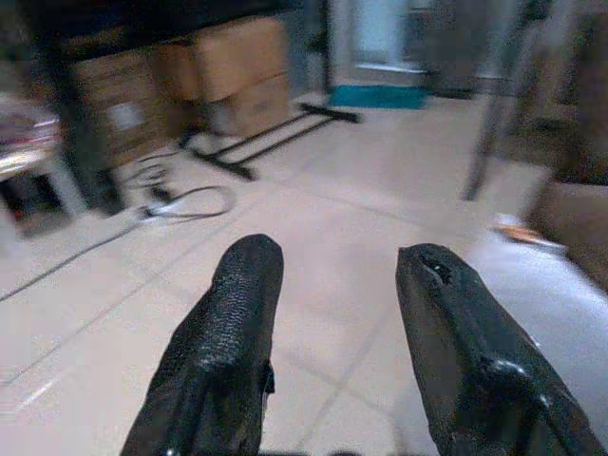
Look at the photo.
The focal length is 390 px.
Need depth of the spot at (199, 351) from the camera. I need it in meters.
0.058 m
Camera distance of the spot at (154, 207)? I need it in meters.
1.132 m
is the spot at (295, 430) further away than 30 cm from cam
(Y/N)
Y
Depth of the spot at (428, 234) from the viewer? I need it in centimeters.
104.4 cm
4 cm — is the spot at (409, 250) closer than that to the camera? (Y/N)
N
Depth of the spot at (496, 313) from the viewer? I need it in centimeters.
6.3 cm
